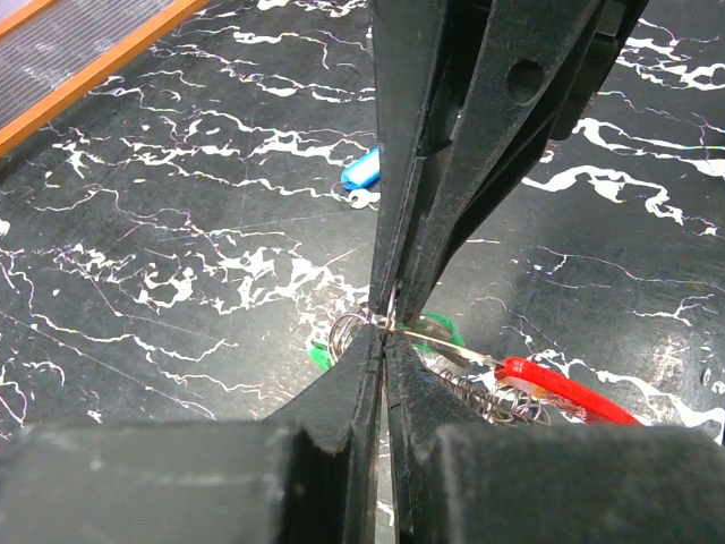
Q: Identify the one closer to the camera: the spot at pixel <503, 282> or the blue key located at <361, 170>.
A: spot at pixel <503, 282>
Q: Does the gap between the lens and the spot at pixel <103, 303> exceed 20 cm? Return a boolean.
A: True
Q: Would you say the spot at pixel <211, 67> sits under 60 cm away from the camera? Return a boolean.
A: True
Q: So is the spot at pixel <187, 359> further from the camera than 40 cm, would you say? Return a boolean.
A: False
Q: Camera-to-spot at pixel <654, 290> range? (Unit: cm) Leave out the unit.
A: 25.4
